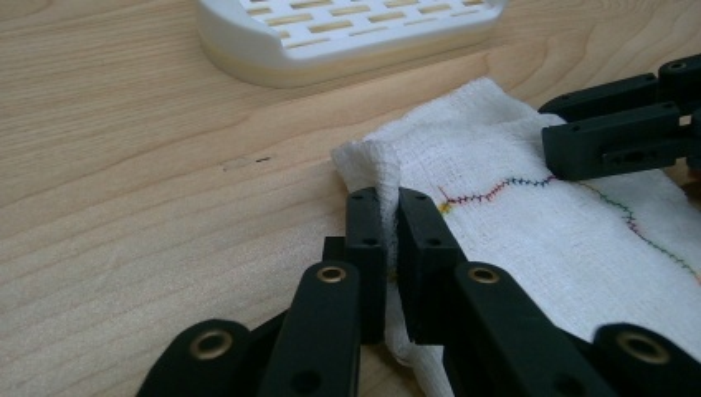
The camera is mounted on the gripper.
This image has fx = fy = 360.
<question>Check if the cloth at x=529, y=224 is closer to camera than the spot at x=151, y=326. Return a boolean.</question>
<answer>False</answer>
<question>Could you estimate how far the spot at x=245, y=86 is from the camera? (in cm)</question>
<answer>14.3 centimetres</answer>
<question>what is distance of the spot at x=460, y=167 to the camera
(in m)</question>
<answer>0.127 metres</answer>
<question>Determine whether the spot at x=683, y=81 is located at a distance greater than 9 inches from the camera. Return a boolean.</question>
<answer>False</answer>
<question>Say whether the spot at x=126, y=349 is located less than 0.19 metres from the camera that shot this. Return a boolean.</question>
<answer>True</answer>
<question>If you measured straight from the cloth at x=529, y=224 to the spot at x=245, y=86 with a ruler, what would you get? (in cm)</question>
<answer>11.8 centimetres</answer>
